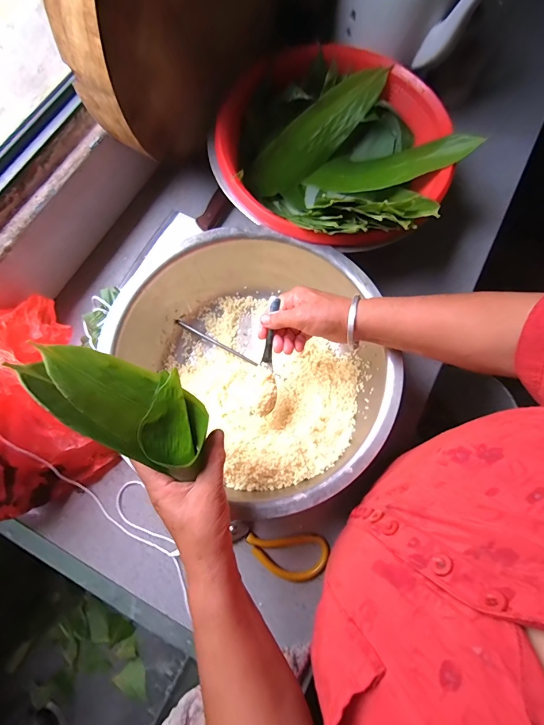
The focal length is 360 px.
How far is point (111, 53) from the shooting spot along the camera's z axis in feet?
1.213

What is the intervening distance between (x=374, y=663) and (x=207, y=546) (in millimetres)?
150

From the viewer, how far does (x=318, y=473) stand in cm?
42.6

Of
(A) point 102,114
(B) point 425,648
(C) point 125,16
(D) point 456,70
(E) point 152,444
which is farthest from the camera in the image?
(D) point 456,70

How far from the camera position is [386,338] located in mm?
389

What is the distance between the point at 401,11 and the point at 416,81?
0.093 metres

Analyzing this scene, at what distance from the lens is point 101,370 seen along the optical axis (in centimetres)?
30.9

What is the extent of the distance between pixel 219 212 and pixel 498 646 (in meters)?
0.600

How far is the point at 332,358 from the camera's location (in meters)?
0.533

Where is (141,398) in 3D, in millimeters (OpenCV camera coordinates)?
(-120, 33, 328)

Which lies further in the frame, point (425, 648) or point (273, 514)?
point (273, 514)

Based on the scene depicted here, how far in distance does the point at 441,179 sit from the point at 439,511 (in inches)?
18.22

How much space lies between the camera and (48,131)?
18.21 inches

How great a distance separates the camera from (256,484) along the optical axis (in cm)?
43.0

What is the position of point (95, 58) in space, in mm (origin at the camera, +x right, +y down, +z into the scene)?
(-186, -319, 374)

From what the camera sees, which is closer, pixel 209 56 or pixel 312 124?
pixel 209 56

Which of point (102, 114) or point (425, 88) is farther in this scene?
point (425, 88)

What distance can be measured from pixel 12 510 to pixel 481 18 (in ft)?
3.472

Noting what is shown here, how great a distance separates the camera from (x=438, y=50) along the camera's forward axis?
1.778 ft

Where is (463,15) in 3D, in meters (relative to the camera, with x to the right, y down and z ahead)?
(0.263, -0.478, 0.491)

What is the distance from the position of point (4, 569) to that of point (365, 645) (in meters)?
0.669

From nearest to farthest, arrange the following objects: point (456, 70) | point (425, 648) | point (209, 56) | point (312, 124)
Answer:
point (425, 648) < point (209, 56) < point (312, 124) < point (456, 70)

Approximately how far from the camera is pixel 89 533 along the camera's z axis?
480mm
